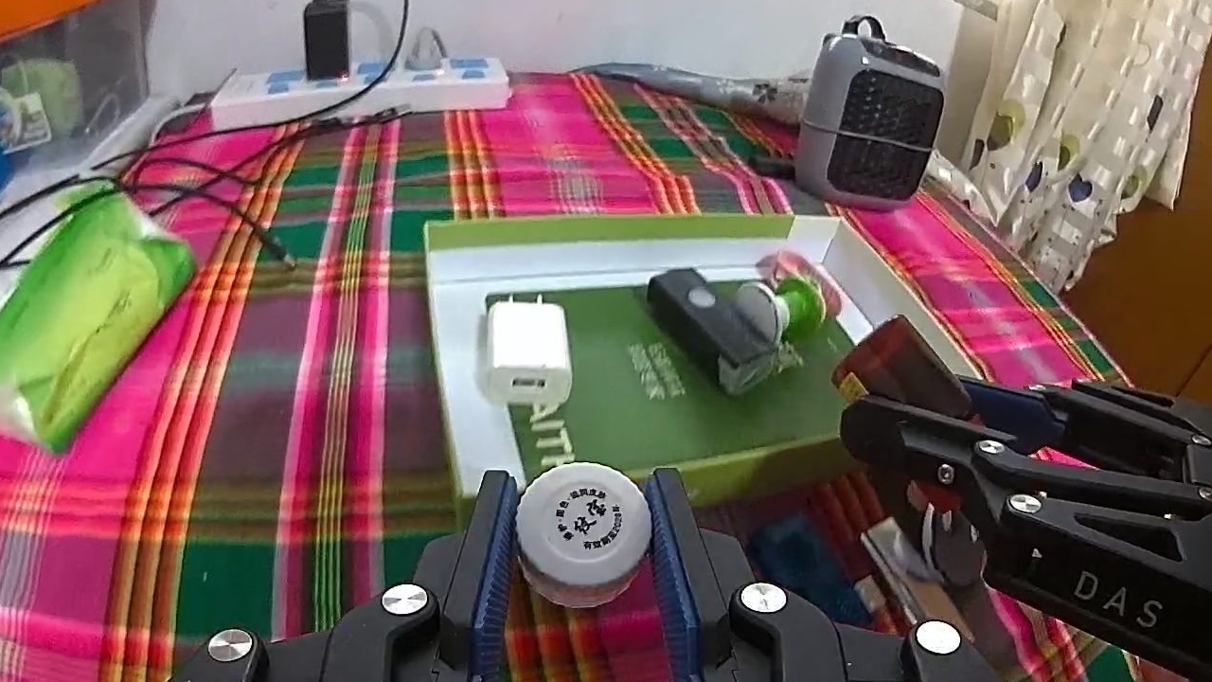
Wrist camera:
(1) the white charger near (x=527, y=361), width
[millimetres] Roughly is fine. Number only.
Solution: 32
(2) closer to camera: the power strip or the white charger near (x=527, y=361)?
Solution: white charger
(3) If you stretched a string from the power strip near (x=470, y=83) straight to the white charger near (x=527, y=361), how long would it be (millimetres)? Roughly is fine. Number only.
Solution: 313
